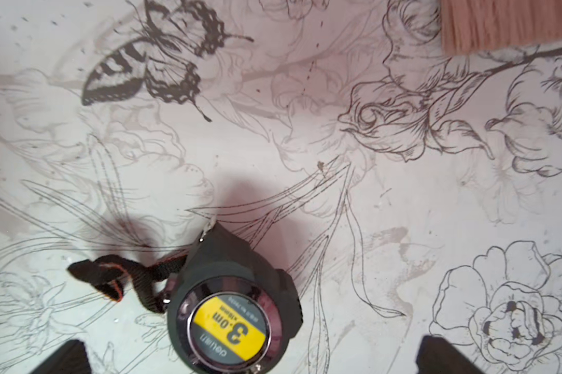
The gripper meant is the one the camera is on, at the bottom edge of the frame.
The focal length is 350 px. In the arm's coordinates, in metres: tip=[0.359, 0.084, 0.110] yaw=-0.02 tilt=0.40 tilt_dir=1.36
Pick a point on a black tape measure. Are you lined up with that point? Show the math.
Black tape measure: pixel (231, 320)
Going straight down, the gripper lands at: (244, 269)
Gap right in the image: about -0.007 m
Gap up in the image: about -0.022 m
Image right, in the arm's axes = (cos(yaw), sin(yaw)) = (cos(-0.02), sin(-0.02)) = (1.000, -0.020)
Image up, in the arm's axes = (-sin(yaw), cos(yaw)) = (0.020, 1.000)
Move = gap right * image right + gap up * image up = -0.007 * (1.000, -0.020) + (-0.022) * (0.020, 1.000) = (-0.007, -0.022) m
Target = tip + move = (0.359, 0.084) + (-0.007, -0.022) = (0.352, 0.062) m
Length of the move = sqrt((-0.007)^2 + (-0.022)^2) = 0.023 m
Lined up (within 0.02 m)? 0.023 >= 0.02, so no
